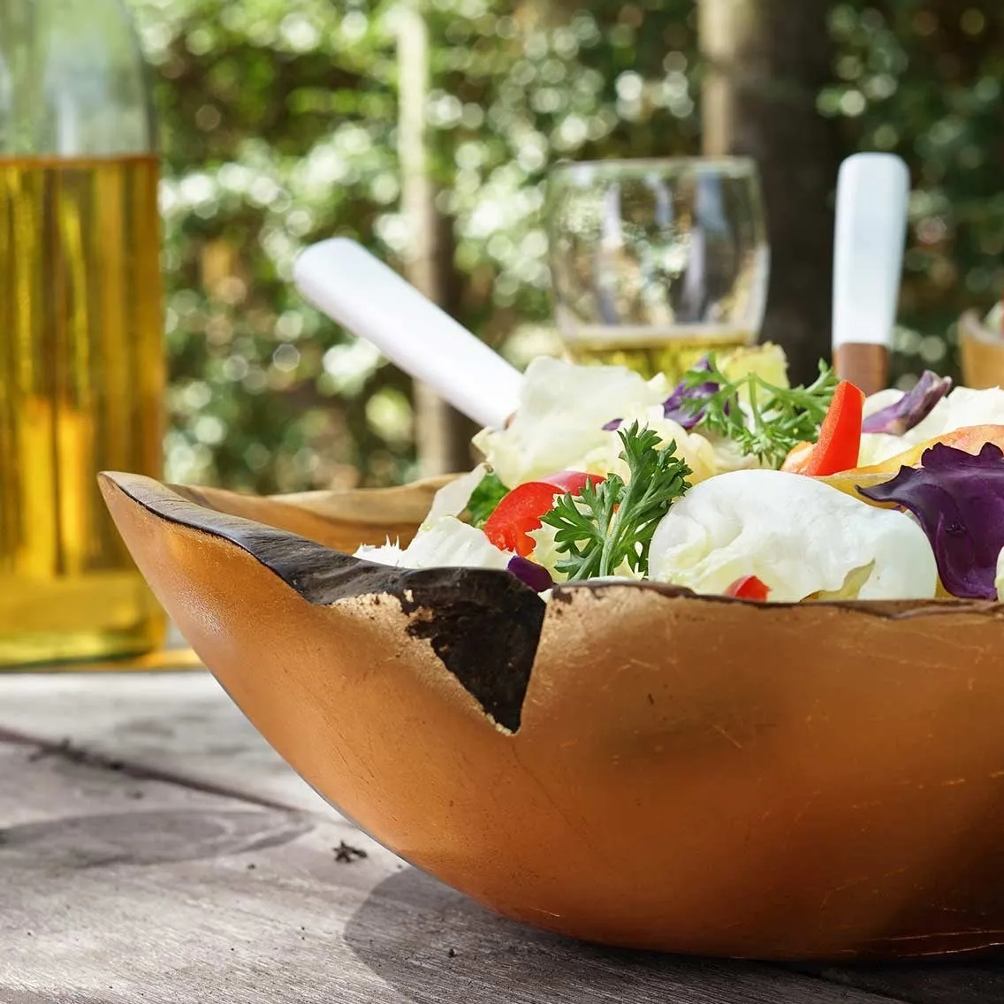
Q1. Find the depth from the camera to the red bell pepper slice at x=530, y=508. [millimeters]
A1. Approximately 720 mm.

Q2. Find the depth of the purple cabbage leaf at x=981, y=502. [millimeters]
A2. Approximately 670 mm.

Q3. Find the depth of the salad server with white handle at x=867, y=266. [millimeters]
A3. Approximately 921 mm.

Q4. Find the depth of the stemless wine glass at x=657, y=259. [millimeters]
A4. Approximately 1112 mm.

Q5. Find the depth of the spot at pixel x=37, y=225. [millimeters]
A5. Approximately 1091 mm.

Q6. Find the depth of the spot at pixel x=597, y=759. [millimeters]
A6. Approximately 640 mm.

